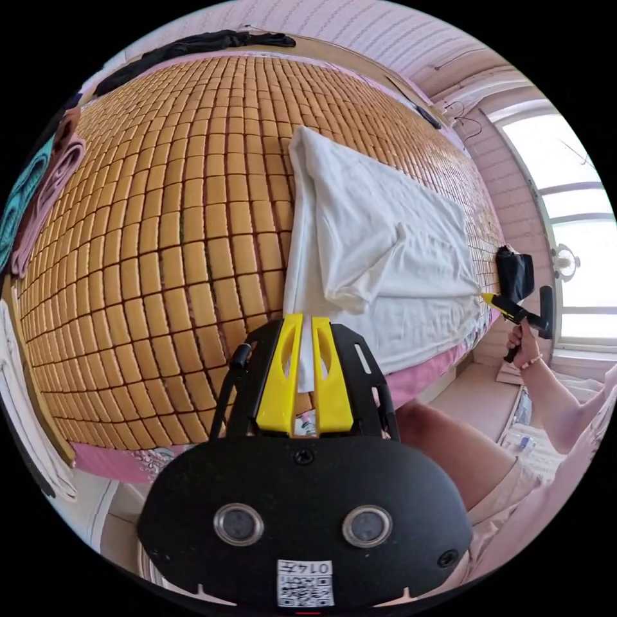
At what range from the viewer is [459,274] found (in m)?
0.303

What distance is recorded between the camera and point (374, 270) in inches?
7.72

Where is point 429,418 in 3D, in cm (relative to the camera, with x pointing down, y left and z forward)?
(23.9, -27.4, 32.7)

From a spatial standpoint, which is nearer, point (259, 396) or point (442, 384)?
point (259, 396)

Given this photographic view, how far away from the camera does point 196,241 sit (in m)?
0.134

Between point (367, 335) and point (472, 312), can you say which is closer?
point (367, 335)

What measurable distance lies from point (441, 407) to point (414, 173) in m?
1.380

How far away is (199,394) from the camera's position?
0.136m

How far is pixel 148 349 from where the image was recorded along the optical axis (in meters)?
0.120

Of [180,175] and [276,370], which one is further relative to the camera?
[180,175]

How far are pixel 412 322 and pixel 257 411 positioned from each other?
0.784 ft

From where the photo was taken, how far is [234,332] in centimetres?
14.9

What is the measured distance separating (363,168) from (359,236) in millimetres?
130

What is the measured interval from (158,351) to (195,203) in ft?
0.456

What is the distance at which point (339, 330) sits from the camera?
0.106 meters

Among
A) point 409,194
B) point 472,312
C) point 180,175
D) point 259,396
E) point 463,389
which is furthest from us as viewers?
point 463,389

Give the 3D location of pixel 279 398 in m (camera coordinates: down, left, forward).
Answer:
(0.034, 0.013, 0.069)

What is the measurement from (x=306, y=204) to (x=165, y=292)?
161mm

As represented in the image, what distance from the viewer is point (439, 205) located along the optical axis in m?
0.284

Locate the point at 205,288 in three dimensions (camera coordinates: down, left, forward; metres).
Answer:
(-0.023, 0.090, 0.139)

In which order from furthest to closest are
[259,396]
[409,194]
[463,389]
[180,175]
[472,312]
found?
[463,389] > [472,312] > [409,194] > [180,175] > [259,396]

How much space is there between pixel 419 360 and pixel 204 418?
11.33 inches

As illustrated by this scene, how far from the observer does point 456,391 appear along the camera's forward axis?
1053 millimetres
